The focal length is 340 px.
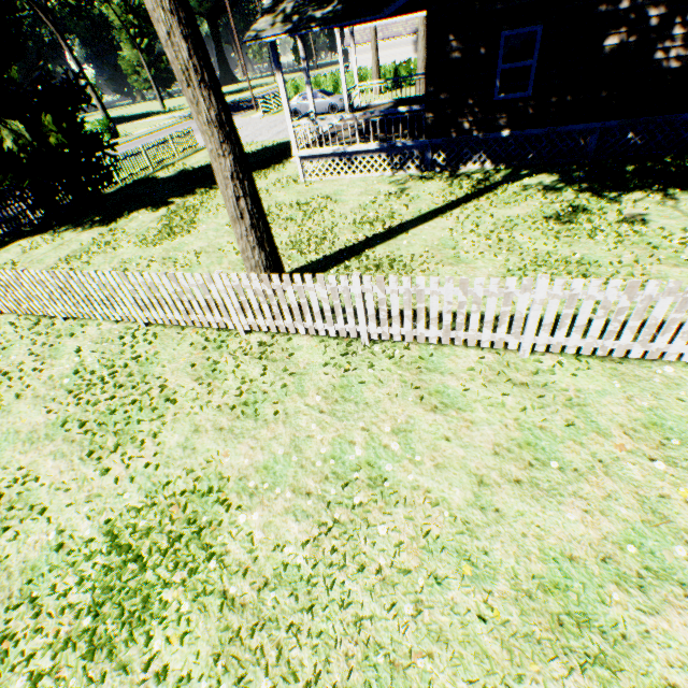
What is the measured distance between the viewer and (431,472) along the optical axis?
4.15 meters

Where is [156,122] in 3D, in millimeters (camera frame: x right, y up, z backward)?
(-23227, 27486, -42594)

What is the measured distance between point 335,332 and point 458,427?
2592 millimetres

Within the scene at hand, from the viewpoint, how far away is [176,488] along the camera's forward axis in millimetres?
4504

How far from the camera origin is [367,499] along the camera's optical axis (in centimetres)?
403

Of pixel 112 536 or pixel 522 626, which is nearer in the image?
pixel 522 626

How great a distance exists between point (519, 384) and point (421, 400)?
1.41 m

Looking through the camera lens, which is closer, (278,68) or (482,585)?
(482,585)

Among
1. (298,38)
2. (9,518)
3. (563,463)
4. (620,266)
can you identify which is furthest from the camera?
(298,38)

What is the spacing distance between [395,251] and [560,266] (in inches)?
139

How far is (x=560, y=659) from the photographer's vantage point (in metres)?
2.82

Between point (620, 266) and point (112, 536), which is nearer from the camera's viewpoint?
point (112, 536)

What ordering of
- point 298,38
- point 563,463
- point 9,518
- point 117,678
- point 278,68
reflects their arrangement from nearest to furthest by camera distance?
point 117,678, point 563,463, point 9,518, point 278,68, point 298,38

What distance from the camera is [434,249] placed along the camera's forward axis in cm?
820

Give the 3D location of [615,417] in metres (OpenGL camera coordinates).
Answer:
(3.41, -0.93, -4.32)

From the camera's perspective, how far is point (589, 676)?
2725 millimetres

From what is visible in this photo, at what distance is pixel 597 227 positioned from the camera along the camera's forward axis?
25.7 feet

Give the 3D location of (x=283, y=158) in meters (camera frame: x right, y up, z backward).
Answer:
(-3.11, 9.51, -17.64)

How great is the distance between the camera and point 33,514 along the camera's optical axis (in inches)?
179

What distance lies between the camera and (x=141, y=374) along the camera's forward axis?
6.36m

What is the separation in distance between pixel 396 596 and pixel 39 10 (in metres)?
48.7

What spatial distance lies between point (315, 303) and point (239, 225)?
8.14ft

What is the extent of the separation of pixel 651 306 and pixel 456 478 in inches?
181
